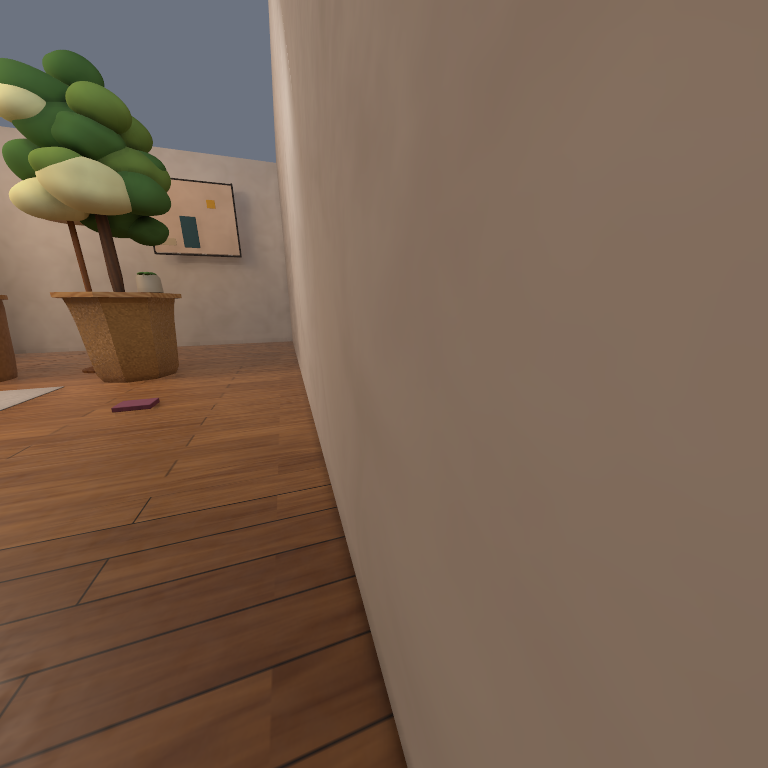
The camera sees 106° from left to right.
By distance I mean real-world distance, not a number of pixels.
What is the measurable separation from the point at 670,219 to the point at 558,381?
0.213ft

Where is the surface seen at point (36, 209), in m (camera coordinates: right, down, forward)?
(-2.732, -1.372, 2.271)

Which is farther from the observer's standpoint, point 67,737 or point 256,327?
point 256,327

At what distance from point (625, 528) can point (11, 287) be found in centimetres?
706.9

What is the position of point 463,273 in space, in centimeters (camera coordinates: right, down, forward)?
(5.2, -7.2, 18.9)

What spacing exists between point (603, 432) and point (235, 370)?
3.488m

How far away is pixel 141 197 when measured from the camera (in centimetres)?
243.0

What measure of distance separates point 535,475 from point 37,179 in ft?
12.677

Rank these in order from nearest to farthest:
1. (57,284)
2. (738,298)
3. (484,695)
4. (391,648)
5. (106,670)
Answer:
(738,298), (484,695), (391,648), (106,670), (57,284)

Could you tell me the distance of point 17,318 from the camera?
14.227 ft

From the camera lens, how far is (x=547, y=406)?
0.137m

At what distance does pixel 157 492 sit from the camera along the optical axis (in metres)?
1.096

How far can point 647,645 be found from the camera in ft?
0.345

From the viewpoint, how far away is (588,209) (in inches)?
4.35

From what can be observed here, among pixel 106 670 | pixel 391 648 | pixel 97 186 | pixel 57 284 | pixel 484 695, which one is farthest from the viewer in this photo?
pixel 57 284

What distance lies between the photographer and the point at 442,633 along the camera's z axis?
27.3 centimetres

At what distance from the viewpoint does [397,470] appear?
0.354m

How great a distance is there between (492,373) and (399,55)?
289 mm

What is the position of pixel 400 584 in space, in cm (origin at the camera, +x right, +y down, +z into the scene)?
(2.2, 26.8, 38.6)

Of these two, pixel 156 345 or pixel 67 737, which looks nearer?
pixel 67 737

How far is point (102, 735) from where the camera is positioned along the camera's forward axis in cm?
47.6

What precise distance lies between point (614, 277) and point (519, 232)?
0.056 metres

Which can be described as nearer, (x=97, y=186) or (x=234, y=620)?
(x=234, y=620)
